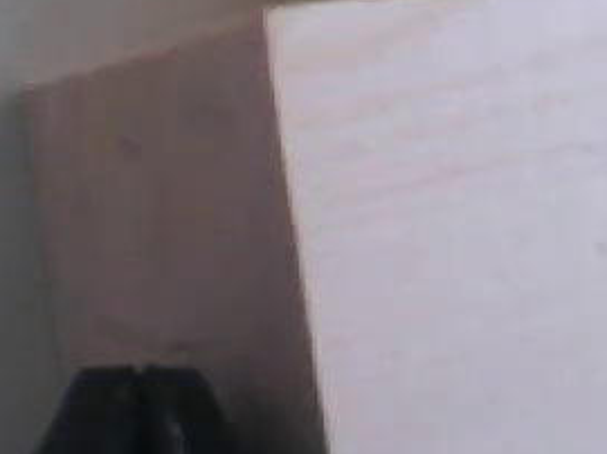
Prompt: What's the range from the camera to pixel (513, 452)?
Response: 110 millimetres

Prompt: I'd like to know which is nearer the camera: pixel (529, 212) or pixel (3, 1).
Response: pixel (529, 212)

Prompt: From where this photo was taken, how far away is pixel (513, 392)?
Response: 110 millimetres

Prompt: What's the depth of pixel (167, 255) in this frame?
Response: 123 millimetres

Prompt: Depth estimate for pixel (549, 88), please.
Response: 113 millimetres

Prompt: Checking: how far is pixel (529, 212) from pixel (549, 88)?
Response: 12 millimetres

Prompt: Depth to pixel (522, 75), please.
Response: 111 millimetres

